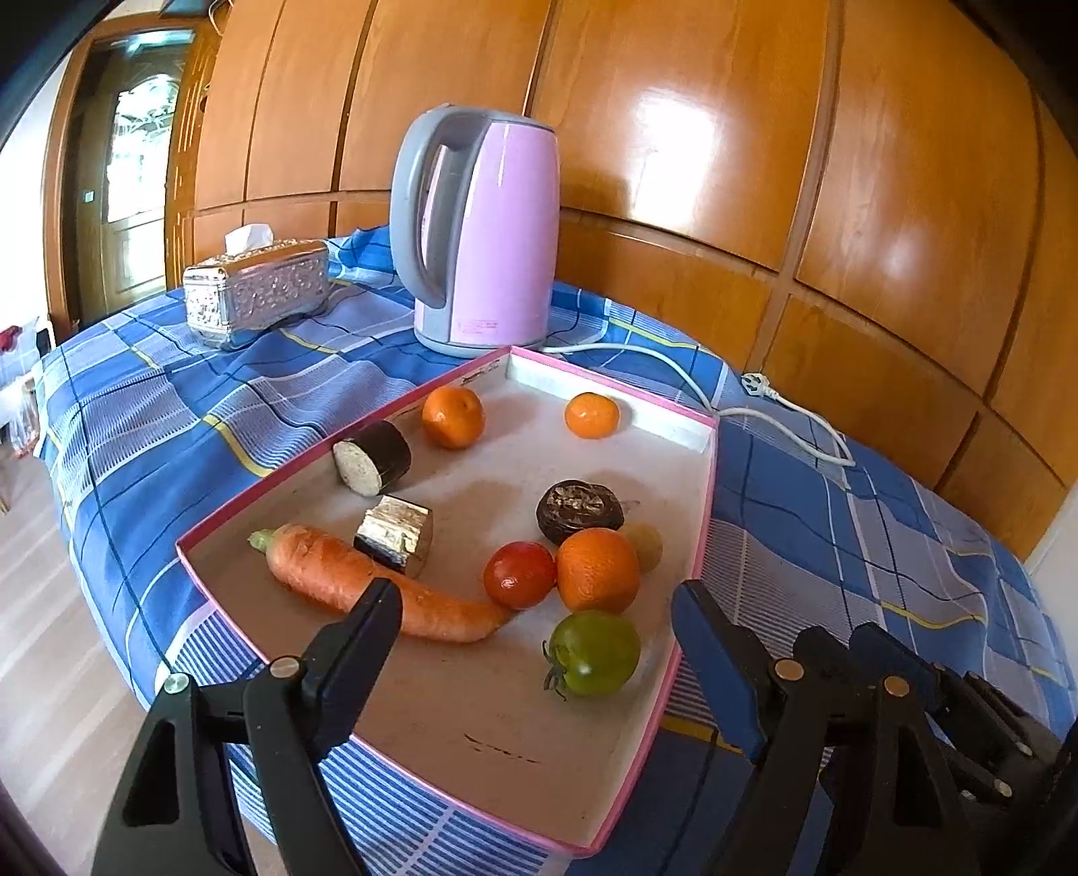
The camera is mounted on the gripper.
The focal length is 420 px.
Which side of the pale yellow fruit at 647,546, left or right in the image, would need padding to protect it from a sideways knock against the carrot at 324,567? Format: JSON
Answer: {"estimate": "left"}
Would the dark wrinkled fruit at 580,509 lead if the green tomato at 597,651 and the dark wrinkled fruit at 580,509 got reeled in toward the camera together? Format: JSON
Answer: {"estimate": "no"}
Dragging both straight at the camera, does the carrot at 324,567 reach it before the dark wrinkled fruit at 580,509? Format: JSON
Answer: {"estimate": "yes"}
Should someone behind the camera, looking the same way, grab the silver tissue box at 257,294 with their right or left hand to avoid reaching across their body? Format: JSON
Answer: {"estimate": "left"}
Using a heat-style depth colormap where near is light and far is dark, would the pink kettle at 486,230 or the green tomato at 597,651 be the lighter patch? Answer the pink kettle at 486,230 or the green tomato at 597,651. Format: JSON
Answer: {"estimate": "the green tomato"}
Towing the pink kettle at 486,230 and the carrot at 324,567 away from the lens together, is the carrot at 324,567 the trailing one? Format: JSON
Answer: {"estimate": "yes"}
